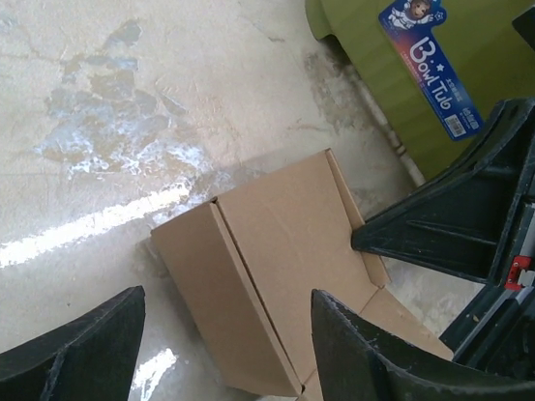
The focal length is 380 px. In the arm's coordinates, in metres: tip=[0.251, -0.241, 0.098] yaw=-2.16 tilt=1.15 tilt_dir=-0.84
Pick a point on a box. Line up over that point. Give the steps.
Box: at (246, 256)
Where the gripper would land: (155, 307)
Error right in the image ≈ 0.018 m
Error up in the image ≈ 0.020 m
Image right, in the arm's axes = (cos(yaw), sin(yaw)) = (cos(-2.16), sin(-2.16)) = (-0.556, -0.831)
Image up, in the arm's axes = (-sin(yaw), cos(yaw)) = (0.831, -0.556)
Move = error right × image right + error up × image up = 0.018 × (-0.556, -0.831) + 0.020 × (0.831, -0.556) = (0.007, -0.026) m
New position = tip + move = (0.251, -0.241) + (0.007, -0.026) = (0.258, -0.267) m
Length of the move = √(0.007² + (-0.026)²) = 0.027 m
Lined up before moving (within 0.02 m)? 0.027 ≥ 0.02, so no
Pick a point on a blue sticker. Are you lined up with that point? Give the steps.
Blue sticker: at (409, 19)
Where the gripper would land: (155, 307)
Error right in the image ≈ 0.150 m
Error up in the image ≈ 0.207 m
Image right, in the arm's axes = (cos(yaw), sin(yaw)) = (cos(-2.16), sin(-2.16)) = (-0.556, -0.831)
Image up, in the arm's axes = (-sin(yaw), cos(yaw)) = (0.831, -0.556)
Move = error right × image right + error up × image up = 0.150 × (-0.556, -0.831) + 0.207 × (0.831, -0.556) = (0.089, -0.240) m
New position = tip + move = (0.251, -0.241) + (0.089, -0.240) = (0.340, -0.481) m
Length of the move = √(0.089² + (-0.240)²) = 0.256 m
Lined up (within 0.02 m)? 0.256 ≥ 0.02, so no
